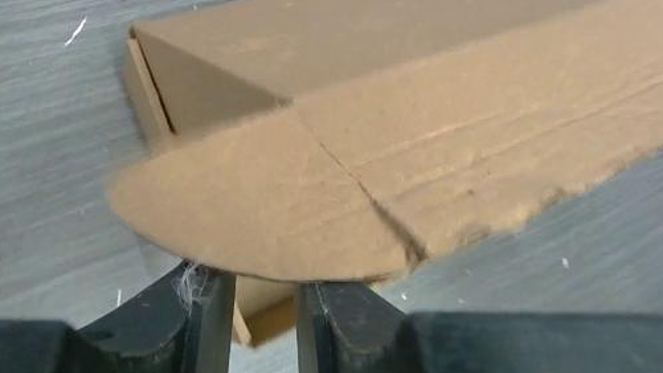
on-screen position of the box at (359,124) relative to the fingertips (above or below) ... above
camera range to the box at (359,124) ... 14.4 cm
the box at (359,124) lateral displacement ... 2.8 cm right
